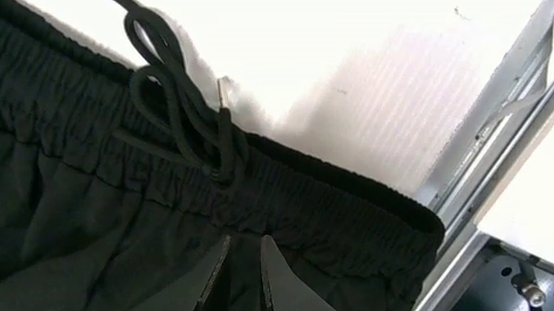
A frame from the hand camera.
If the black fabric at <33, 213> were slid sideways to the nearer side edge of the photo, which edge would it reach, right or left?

left

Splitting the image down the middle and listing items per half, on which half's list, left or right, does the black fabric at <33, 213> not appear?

right

